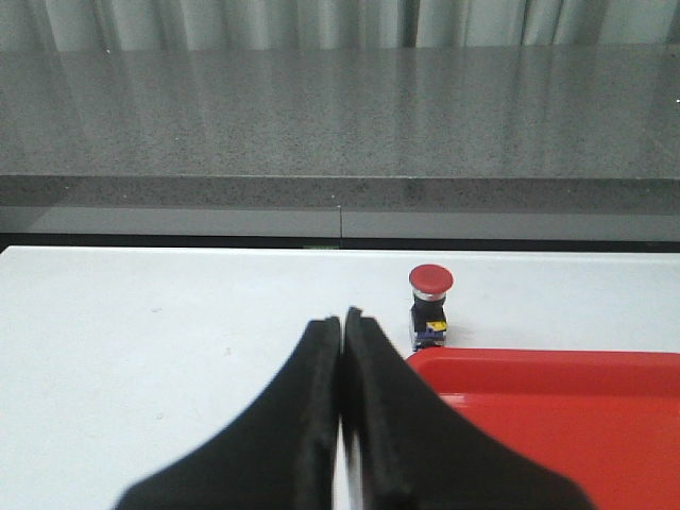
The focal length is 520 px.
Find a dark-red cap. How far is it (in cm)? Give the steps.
Location: (430, 278)
Edge pixels: (409, 279), (453, 279)
Size in pixels = 453 - 409 = 44 px
True size ≈ 3.8 cm
Depth = focal length × true size / size in pixels = 520 × 3.8 / 44 = 44.9 cm
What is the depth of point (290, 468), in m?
0.062
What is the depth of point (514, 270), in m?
0.584
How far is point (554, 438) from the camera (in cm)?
39.8
